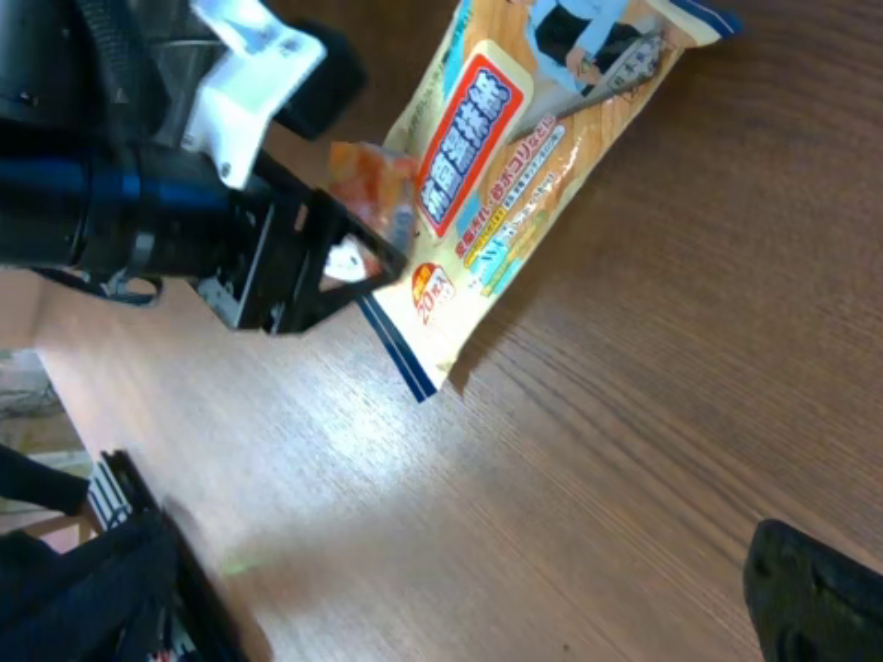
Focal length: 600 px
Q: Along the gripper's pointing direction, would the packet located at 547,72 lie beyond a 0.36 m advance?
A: Nope.
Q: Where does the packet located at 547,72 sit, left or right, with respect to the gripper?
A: Right.
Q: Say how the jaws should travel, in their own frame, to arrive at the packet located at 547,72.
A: 0.037 m to the right, 0.065 m up and 0.212 m forward.
